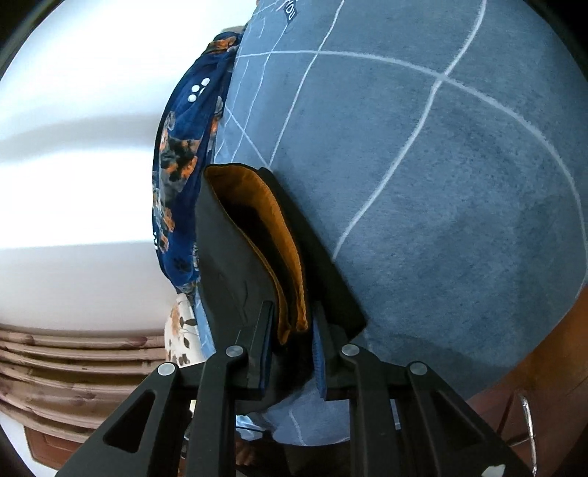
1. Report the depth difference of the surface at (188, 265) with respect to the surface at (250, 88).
approximately 15.2 inches
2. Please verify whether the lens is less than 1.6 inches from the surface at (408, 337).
no
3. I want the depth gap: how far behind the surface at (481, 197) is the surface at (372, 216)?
approximately 2.0 inches
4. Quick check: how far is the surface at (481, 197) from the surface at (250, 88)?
approximately 13.5 inches
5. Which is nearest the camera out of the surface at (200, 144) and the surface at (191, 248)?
the surface at (200, 144)
